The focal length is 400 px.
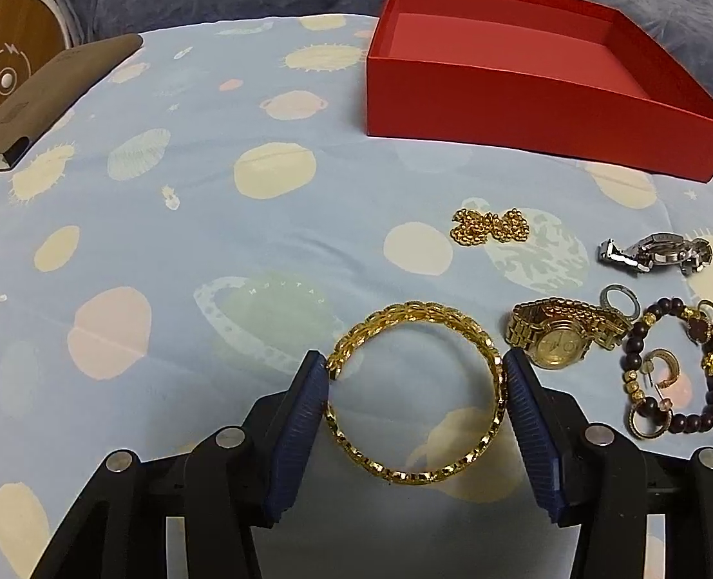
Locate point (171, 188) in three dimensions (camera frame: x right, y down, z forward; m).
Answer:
(-0.102, -0.052, 0.196)

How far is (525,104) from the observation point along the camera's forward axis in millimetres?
181

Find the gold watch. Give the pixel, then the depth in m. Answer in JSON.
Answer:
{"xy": [564, 337], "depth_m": 0.128}

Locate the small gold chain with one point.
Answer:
(490, 228)

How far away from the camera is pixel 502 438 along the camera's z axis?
122 millimetres

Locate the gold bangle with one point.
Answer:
[416,395]

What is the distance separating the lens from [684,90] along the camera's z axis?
7.83 inches

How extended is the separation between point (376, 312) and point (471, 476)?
6.5 centimetres

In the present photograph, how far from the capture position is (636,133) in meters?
0.178

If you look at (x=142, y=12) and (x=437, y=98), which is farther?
(x=142, y=12)

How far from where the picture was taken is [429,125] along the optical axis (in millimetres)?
204

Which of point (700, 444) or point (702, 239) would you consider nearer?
point (700, 444)

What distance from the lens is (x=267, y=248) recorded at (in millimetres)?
171

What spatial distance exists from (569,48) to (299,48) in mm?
260

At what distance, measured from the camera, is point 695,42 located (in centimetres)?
49.4

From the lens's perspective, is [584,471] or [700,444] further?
[700,444]

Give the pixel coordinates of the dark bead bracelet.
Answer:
(674, 370)

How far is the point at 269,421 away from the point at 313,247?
0.095 metres

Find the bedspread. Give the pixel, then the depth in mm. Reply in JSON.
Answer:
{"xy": [158, 279], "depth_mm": 164}

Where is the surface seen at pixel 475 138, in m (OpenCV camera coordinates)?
(0.065, -0.085, 0.206)

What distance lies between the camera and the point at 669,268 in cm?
15.7

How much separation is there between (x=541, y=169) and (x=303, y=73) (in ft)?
0.598
